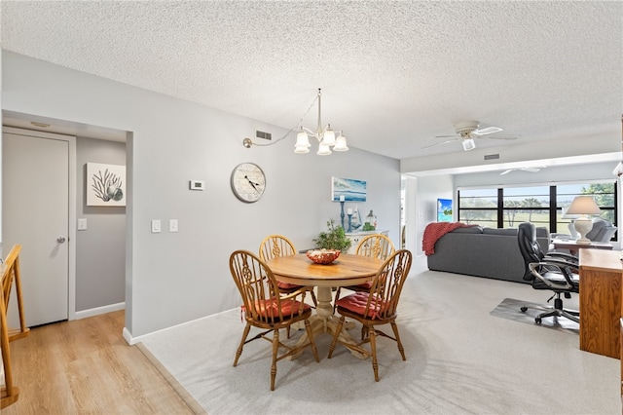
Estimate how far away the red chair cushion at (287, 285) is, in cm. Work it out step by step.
Opposite edges: (277, 282), (299, 287)
Actual size ≈ 22.4 cm
Size in pixels = sqrt((299 - 277)^2 + (287 - 282)^2) = 23 px
Focal length ≈ 290 px
Distance = focal length * actual size / size in pixels = 290 * 22.4 / 23 = 282.4 cm
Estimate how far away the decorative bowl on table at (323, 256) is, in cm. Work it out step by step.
Opposite edges: (305, 254), (340, 254)
Actual size ≈ 30.8 cm
Size in pixels = 340 - 305 = 35 px
Distance = focal length * actual size / size in pixels = 290 * 30.8 / 35 = 255.2 cm
